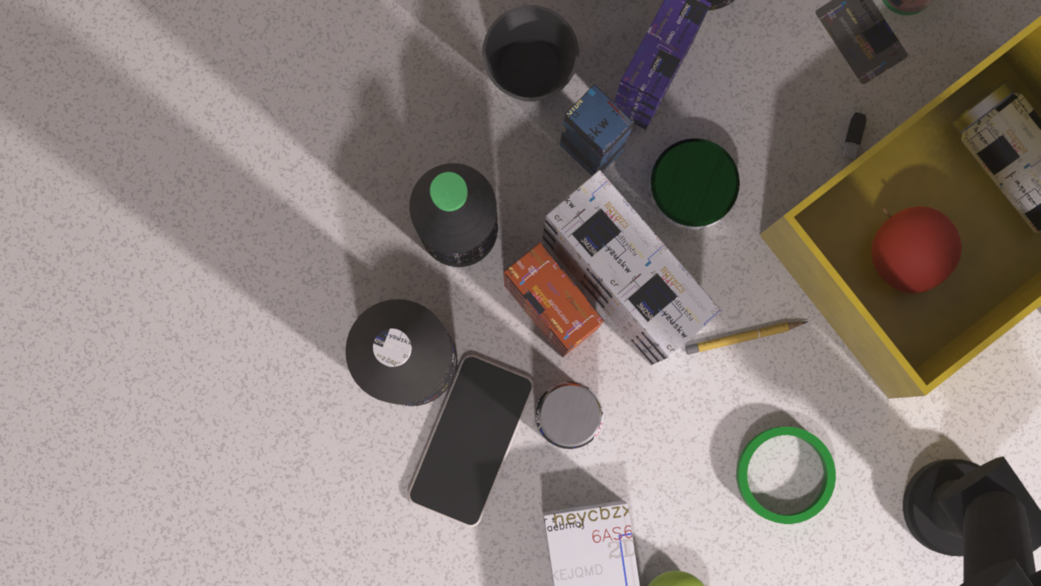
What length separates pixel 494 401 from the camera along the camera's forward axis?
1.868 meters

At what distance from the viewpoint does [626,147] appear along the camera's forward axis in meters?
1.894

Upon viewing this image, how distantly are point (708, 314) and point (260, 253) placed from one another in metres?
0.470

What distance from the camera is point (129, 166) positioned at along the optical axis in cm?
189.0

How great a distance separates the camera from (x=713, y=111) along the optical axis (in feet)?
6.221

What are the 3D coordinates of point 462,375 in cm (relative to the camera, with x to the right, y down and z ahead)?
(-5.6, 7.9, 187.0)

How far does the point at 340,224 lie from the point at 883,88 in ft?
1.782

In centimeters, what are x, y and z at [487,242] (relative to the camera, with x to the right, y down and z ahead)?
(-3.0, -4.6, 177.8)

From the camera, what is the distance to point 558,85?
184.8 centimetres

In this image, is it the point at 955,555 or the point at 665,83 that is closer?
the point at 665,83

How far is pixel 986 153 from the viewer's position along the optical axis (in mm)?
1838

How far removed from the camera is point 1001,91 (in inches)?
72.08

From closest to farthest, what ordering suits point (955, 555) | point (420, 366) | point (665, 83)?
point (420, 366) < point (665, 83) < point (955, 555)

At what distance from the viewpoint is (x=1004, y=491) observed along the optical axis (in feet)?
5.453

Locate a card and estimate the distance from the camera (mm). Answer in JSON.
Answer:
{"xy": [862, 36], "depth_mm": 1901}

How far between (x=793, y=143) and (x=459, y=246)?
38.8cm

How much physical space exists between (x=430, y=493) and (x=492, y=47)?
1.398 feet
